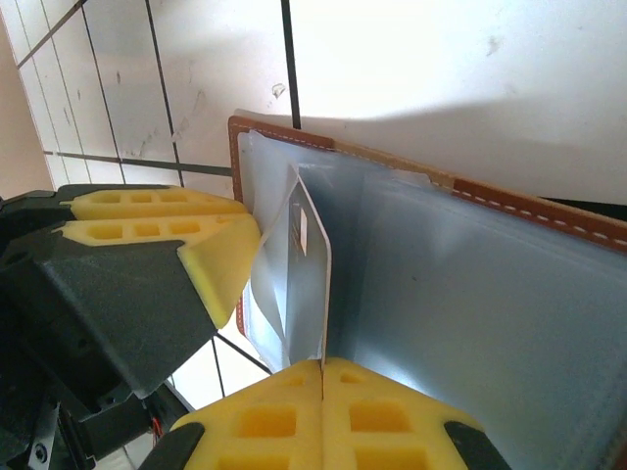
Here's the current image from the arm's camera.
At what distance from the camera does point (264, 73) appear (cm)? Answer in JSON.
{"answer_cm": 13.4}
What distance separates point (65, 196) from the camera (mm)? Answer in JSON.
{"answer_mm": 141}
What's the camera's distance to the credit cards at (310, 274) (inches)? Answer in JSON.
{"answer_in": 4.9}
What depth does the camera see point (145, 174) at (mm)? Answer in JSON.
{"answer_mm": 245}
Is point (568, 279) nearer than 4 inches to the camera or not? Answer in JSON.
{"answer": true}
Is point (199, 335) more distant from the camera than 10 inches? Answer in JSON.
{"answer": false}
